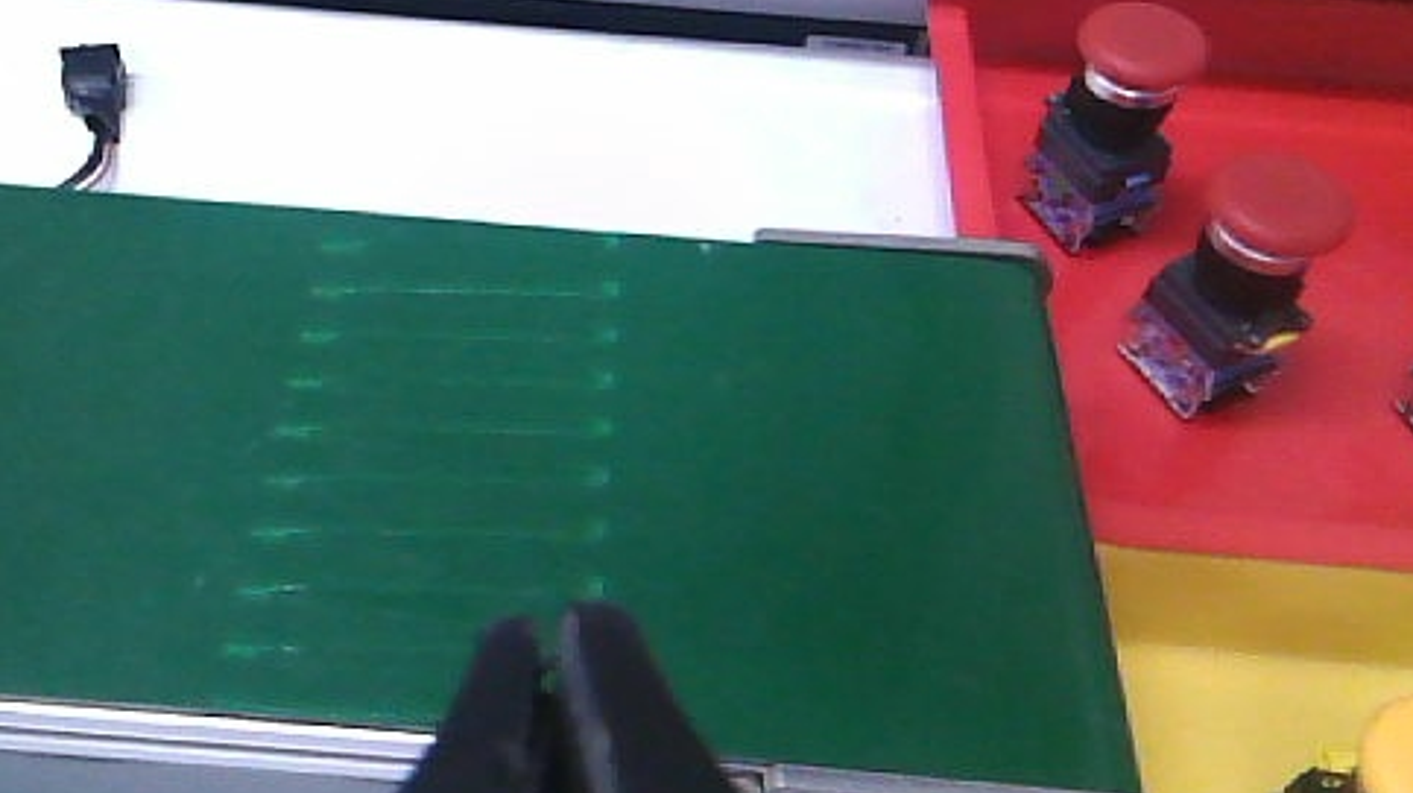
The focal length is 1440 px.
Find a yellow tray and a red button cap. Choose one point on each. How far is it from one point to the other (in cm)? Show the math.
Yellow tray: pixel (1262, 665), depth ~ 38.2 cm
Red button cap: pixel (1145, 45), depth ~ 43.1 cm
Gap in the image plane ~ 17.3 cm
Depth gap = 43.1 - 38.2 = 4.9 cm
Distance = sqrt(gap in the image plane**2 + depth gap**2) = sqrt(17.3**2 + 4.9**2) = 18.0 cm
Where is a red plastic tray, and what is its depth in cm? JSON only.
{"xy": [1364, 80], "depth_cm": 52.7}
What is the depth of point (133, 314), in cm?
36.7
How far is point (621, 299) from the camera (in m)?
0.374
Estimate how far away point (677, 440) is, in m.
0.346
